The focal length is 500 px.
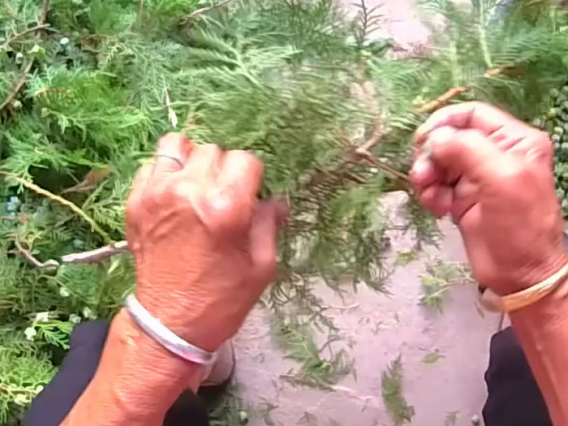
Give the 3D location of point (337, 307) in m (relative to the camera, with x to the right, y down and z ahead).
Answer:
(0.076, 0.140, 0.725)

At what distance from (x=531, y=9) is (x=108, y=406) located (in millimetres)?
411

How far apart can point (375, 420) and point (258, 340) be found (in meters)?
0.219

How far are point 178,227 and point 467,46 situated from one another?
0.240 metres

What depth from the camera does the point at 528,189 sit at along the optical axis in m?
0.232

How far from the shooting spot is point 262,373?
737 millimetres

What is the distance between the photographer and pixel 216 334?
247 millimetres

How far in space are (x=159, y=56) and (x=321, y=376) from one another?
0.517m

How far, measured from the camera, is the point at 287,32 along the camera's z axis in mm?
307

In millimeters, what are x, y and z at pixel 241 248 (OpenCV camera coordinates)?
(-21, 17, 243)

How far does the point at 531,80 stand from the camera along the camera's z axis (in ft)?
1.135

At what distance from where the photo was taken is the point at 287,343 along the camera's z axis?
0.730 metres

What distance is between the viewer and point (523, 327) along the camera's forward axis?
0.865 feet

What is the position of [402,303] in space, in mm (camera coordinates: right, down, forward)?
(172, 136, 717)

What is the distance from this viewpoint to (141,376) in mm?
240

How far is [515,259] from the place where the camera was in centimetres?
24.5
